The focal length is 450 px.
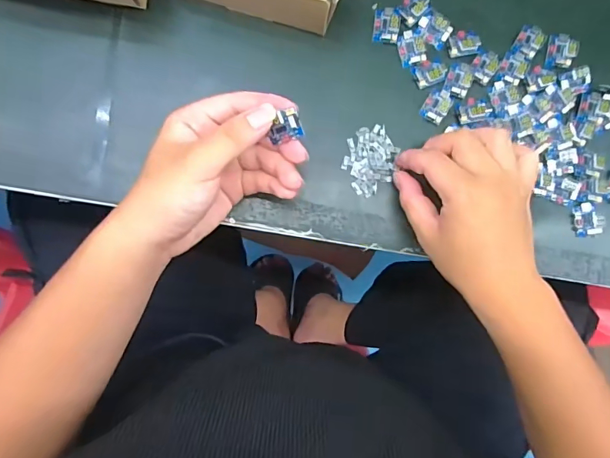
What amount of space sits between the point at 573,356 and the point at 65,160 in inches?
17.07

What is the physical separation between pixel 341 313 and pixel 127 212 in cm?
62.8

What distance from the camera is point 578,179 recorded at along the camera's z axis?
1.290ft

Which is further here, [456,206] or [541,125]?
[541,125]

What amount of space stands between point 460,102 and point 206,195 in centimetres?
23.9

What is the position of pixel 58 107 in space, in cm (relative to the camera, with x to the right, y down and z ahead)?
(-20.0, -10.0, 38.1)

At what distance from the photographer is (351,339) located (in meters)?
0.833

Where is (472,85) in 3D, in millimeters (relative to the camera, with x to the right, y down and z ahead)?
(154, -131, 397)

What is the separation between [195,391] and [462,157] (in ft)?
0.904

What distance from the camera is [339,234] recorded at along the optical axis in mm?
385

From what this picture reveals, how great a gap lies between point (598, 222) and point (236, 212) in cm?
32.8

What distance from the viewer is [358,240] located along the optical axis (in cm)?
38.6

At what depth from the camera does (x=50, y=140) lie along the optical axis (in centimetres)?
38.2

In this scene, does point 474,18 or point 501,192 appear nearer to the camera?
point 501,192

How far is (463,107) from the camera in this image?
0.389 metres

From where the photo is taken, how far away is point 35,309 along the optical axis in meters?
0.321

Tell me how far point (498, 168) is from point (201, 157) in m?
0.214

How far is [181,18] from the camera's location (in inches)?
15.44

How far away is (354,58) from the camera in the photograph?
408 mm

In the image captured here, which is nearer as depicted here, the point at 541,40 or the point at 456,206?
the point at 456,206

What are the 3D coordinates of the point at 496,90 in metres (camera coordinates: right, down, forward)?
(0.175, -0.126, 0.394)
